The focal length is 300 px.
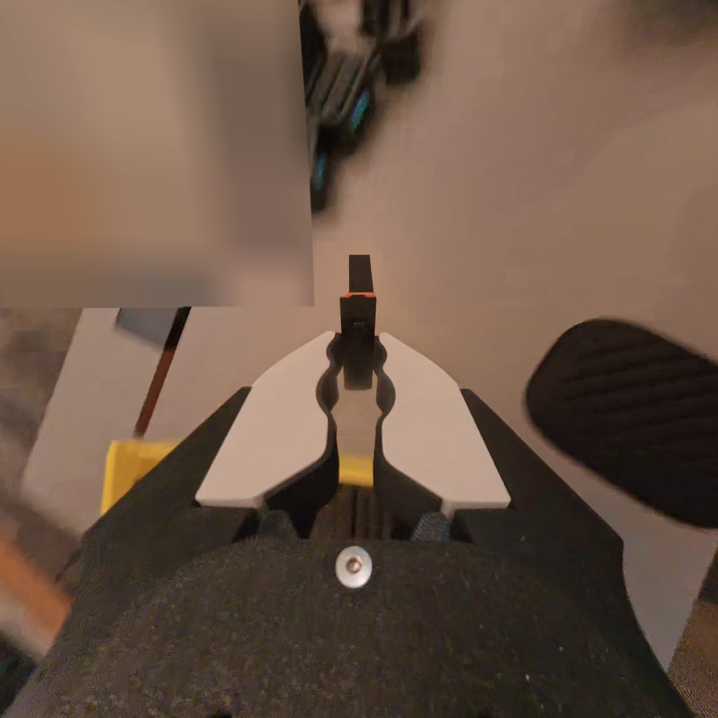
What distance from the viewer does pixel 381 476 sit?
0.07 m

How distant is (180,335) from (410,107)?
1.290 ft

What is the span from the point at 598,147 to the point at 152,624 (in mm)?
430

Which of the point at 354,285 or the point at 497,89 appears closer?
the point at 354,285

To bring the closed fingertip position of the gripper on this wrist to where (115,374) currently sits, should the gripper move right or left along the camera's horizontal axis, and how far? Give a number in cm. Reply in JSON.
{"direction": "left", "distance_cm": 33.8}

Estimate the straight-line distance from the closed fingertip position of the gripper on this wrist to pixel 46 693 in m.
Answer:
0.12

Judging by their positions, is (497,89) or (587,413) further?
(497,89)

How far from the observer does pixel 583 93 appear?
0.29 meters

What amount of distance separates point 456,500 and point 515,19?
1.572 ft

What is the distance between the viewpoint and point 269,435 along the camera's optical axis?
0.253 feet

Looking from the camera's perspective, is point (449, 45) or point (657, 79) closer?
point (657, 79)

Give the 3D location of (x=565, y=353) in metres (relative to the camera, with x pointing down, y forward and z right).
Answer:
(-0.005, 0.269, 0.185)

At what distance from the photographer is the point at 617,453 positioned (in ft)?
0.83

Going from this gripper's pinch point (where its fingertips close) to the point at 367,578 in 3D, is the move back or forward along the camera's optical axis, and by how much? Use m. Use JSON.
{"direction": "back", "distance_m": 0.095}

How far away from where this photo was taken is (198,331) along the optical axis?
1.279ft

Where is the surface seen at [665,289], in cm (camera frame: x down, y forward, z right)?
(-6.2, 26.9, 27.4)

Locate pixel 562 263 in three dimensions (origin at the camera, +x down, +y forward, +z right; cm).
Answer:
(-9.2, 29.1, 19.7)

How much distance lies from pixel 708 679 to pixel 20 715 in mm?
1312

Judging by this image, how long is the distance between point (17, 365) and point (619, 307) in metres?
2.19

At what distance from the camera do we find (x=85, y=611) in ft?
0.15

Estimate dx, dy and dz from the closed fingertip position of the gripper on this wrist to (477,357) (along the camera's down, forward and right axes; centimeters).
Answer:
(0.8, 16.2, 12.1)

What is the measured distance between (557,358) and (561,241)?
117mm

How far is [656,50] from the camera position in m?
0.28

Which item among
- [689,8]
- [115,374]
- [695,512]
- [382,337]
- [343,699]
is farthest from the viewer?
[115,374]

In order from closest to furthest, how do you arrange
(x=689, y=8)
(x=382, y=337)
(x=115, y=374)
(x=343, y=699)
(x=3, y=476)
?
1. (x=343, y=699)
2. (x=382, y=337)
3. (x=689, y=8)
4. (x=115, y=374)
5. (x=3, y=476)

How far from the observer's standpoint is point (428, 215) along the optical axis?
0.33 m

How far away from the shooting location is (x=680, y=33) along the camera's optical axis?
0.28 m
